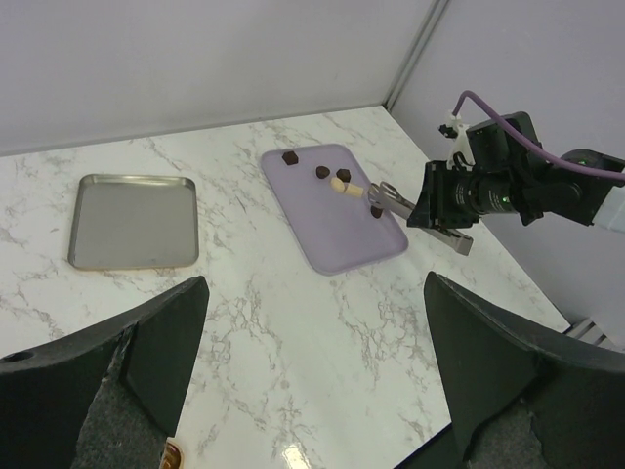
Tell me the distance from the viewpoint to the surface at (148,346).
I'd say 3.8 in.
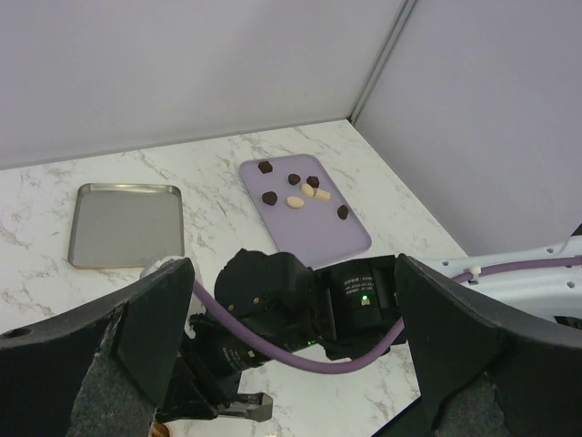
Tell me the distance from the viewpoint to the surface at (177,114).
I'd say 30.9 in.
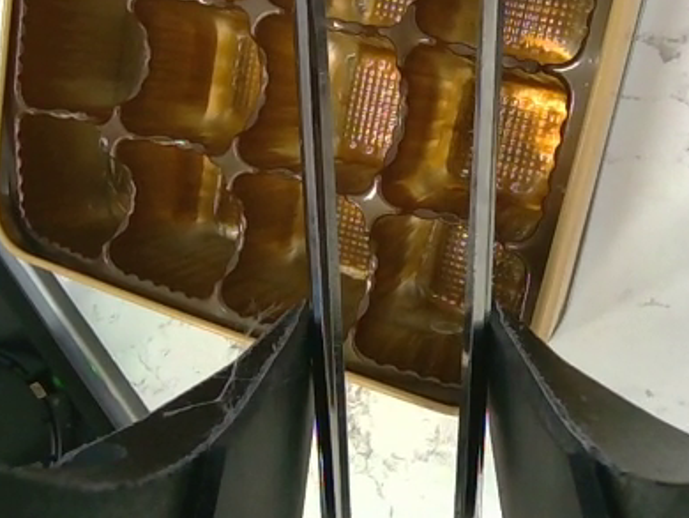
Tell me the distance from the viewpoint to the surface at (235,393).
I'd say 3.9 in.
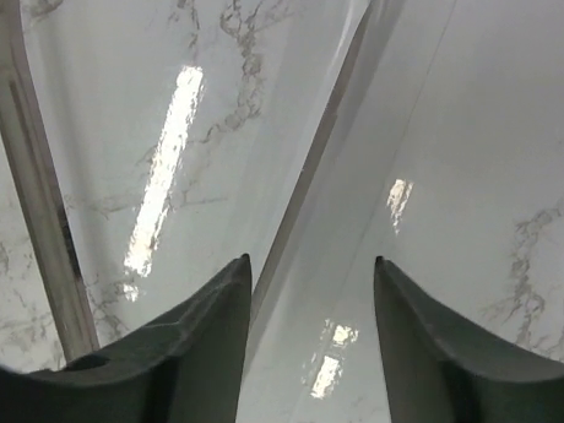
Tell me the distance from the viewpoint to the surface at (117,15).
I'd say 6.8 in.
